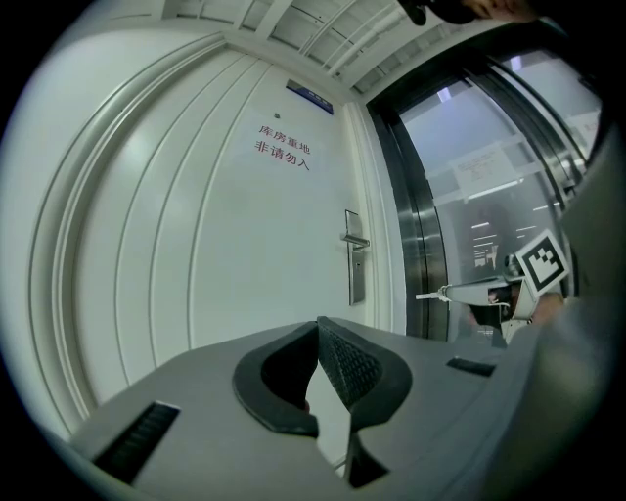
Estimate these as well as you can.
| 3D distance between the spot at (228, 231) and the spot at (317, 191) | 30 centimeters. |
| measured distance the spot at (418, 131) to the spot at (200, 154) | 127 centimeters. |
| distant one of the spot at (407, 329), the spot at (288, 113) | The spot at (407, 329). |
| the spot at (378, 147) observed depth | 82 centimeters. |
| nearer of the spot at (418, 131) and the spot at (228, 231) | The spot at (228, 231). |
